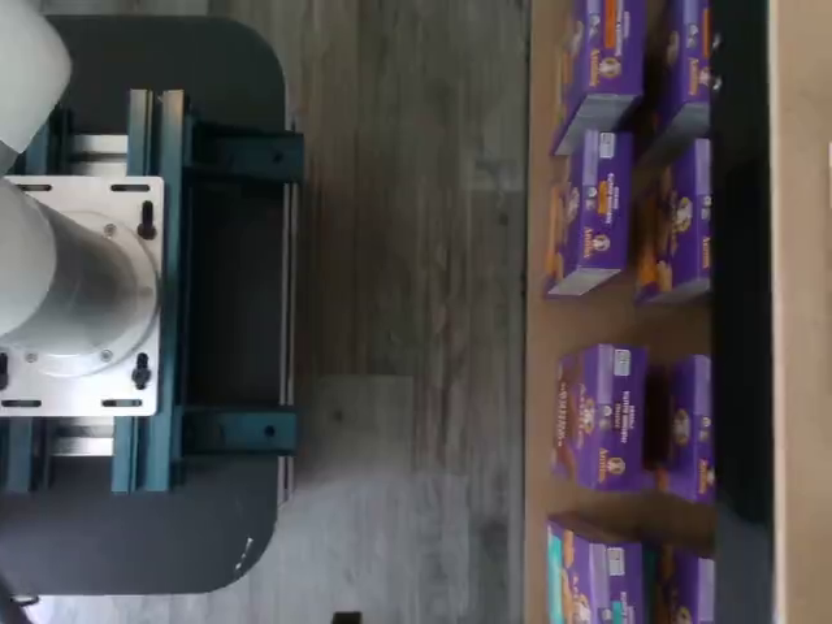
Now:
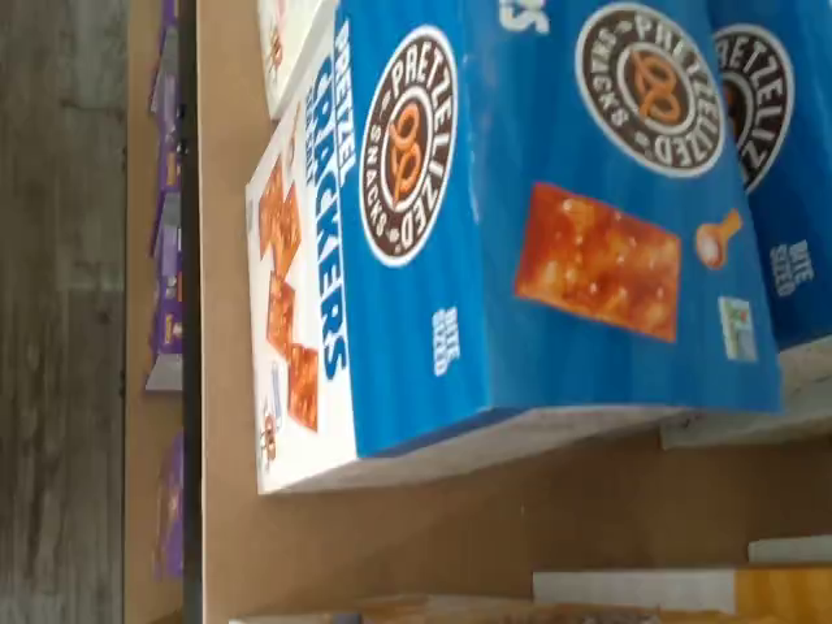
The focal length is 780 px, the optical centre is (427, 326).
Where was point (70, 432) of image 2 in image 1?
[474, 328]
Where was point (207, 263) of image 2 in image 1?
[783, 239]
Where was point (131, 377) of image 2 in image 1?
[533, 280]
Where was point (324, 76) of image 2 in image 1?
out of view
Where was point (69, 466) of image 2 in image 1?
[473, 359]
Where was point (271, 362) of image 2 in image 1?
out of view
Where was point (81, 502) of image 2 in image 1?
[483, 394]
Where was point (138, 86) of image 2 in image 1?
out of view
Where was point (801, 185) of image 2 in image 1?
out of view
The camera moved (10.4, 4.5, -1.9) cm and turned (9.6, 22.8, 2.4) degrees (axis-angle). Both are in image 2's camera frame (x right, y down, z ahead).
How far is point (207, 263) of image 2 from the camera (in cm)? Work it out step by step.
Same point in image 1: (783, 239)
Lens distortion: small
With the camera's turn undone = (783, 239) rotated by (-9.6, -22.8, -2.4) degrees = (448, 366)
Parallax in x = 448 − 207 = 241 px
Pixels from centre = 448 − 427 = 21 px
Depth = (focal length × move right − pixels from centre × move ahead) / parallax = (780 × 10.4 − 21 × (-1.9)) / 241 = (8112 − (-39.9)) / 241 = 8151.9 / 241 = 33.8 cm
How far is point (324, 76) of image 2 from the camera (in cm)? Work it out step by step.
Same point in image 1: out of view, so can't triangulate
Depth by eye ≈ 24.8 cm
